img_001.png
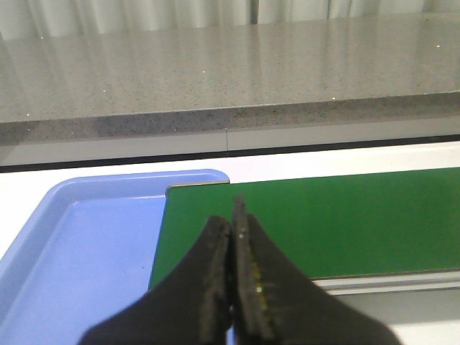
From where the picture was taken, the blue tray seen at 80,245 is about 45 centimeters away.
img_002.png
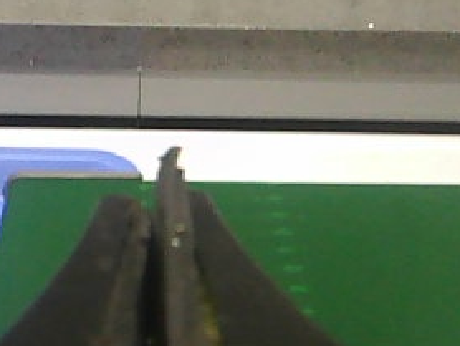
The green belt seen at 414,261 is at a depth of 44 centimeters.
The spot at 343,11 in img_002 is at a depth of 64 centimeters.
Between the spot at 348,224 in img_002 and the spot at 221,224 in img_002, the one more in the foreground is the spot at 221,224 in img_002.
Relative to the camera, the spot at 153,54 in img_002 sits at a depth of 62 centimeters.
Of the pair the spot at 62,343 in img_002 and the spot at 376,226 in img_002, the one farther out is the spot at 376,226 in img_002.
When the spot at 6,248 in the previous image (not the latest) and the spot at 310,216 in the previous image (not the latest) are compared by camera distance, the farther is the spot at 6,248 in the previous image (not the latest).
